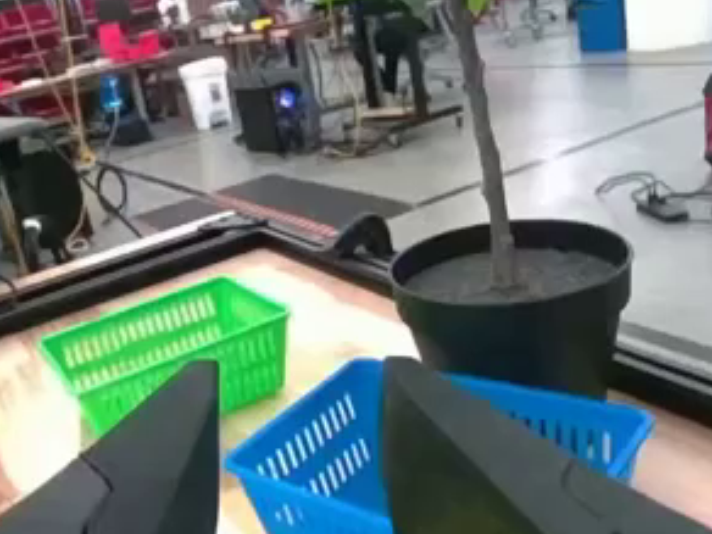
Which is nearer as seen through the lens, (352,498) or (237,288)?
(352,498)

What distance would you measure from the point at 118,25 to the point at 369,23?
1443 mm

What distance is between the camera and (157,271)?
31.38 inches

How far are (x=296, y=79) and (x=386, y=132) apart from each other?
0.60 meters

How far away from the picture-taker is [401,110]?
15.228 ft

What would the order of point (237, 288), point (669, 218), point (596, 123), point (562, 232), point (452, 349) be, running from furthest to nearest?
point (596, 123), point (669, 218), point (237, 288), point (562, 232), point (452, 349)

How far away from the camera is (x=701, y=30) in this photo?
15.359ft

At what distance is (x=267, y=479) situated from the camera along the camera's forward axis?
1.092ft

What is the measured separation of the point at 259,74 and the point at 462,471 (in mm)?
4575

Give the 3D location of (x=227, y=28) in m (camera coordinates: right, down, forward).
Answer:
(-0.745, -1.376, 4.479)

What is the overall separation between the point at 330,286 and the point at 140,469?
0.63m

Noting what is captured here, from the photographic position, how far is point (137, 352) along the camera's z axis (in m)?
0.57

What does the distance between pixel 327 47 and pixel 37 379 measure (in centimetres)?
438.7

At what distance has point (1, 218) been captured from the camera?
4.640ft

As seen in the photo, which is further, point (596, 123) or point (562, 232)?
point (596, 123)

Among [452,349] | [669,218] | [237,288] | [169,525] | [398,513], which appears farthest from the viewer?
[669,218]

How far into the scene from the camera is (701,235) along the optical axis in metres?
2.95

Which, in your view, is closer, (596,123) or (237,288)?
(237,288)

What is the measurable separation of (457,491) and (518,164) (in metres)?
3.85

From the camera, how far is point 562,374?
402 millimetres

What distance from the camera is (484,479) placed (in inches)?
2.91

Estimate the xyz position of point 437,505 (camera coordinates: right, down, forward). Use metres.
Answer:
(0.008, 0.025, 0.085)

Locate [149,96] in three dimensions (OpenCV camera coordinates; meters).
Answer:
(-1.236, -1.020, 4.587)
